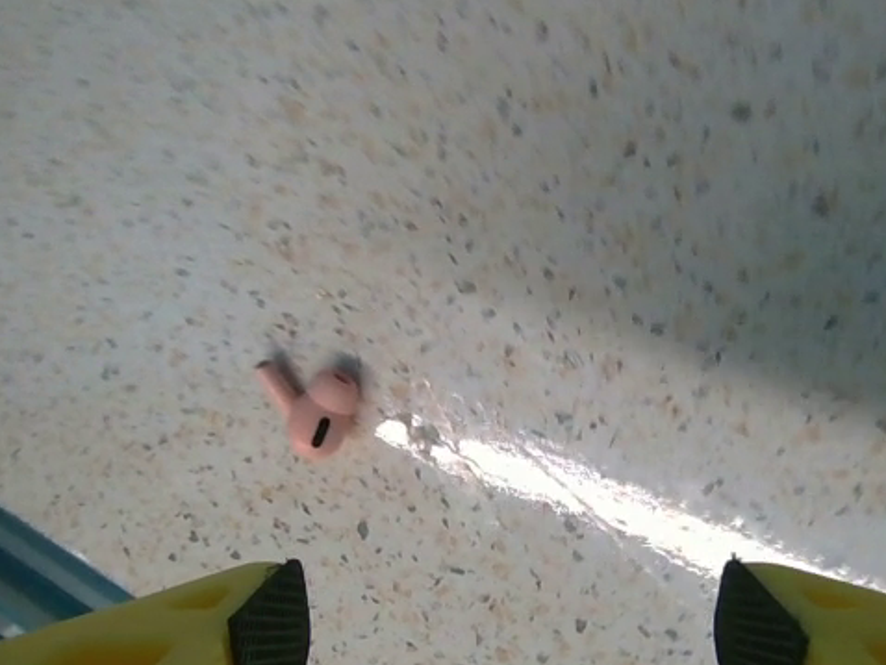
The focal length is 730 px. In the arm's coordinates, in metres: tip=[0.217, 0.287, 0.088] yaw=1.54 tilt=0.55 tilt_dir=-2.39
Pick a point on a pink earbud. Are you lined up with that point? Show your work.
Pink earbud: at (317, 414)
Spot straight below the gripper: (640, 462)
Gap right in the picture: about -0.078 m
Gap up in the picture: about 0.008 m
Picture right, in the arm's axes = (cos(yaw), sin(yaw)) = (cos(1.54), sin(1.54)) = (0.031, 1.000)
Picture up, in the arm's axes = (-sin(yaw), cos(yaw)) = (-1.000, 0.031)
Move = gap right * picture right + gap up * picture up = -0.078 * (0.031, 1.000) + 0.008 * (-1.000, 0.031) = (-0.010, -0.078) m
Goal = tip + move = (0.217, 0.287) + (-0.010, -0.078) = (0.207, 0.209) m
Length of the move = sqrt((-0.010)^2 + (-0.078)^2) = 0.079 m
Lined up (within 0.02 m)? 0.079 >= 0.02, so no
